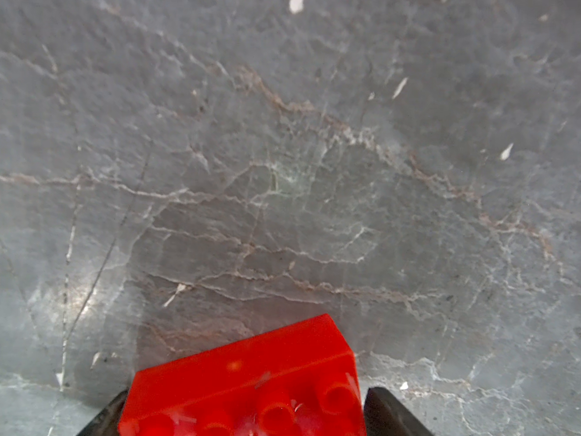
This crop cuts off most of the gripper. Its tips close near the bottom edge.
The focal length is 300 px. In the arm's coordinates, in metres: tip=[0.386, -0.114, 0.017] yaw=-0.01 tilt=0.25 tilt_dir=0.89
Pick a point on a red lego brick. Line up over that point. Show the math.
Red lego brick: at (239, 372)
Where the gripper would land: (254, 414)
Offset right in the picture ≈ -0.005 m
Offset up in the picture ≈ 0.023 m
Picture right, in the arm's axes = (cos(yaw), sin(yaw)) = (cos(-0.01), sin(-0.01)) = (1.000, -0.010)
Picture up, in the arm's axes = (-sin(yaw), cos(yaw)) = (0.010, 1.000)
Move = offset right × picture right + offset up × picture up = -0.005 × (1.000, -0.010) + 0.023 × (0.010, 1.000) = (-0.005, 0.023) m
Goal = tip + move = (0.386, -0.114) + (-0.005, 0.023) = (0.381, -0.091) m
Length of the move = √((-0.005)² + 0.023²) = 0.024 m
Lined up before the move (within 0.02 m)? 0.024 ≥ 0.02, so no
